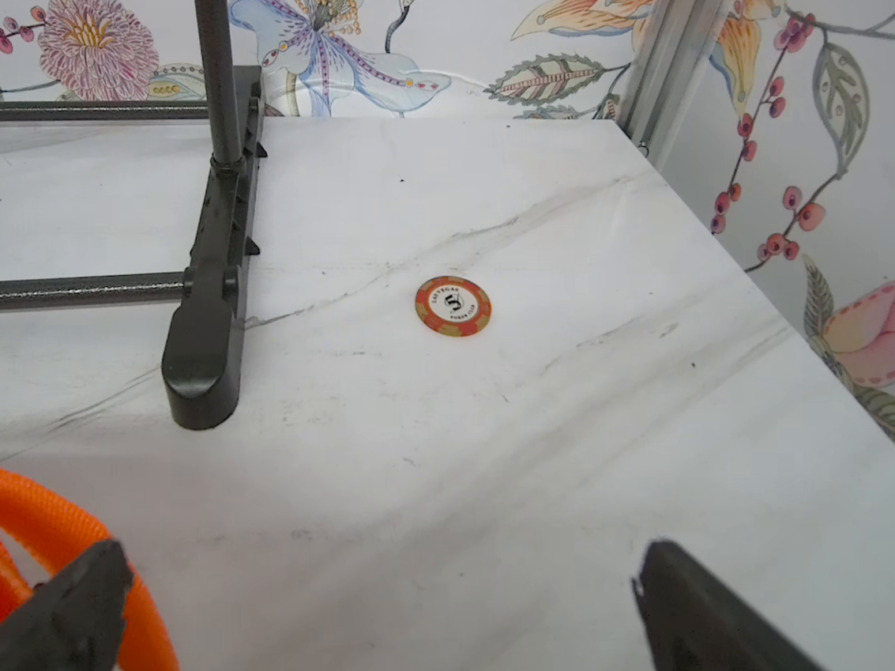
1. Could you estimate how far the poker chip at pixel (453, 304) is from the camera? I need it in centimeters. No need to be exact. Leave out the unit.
28
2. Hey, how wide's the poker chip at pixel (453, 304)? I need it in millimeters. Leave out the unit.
40
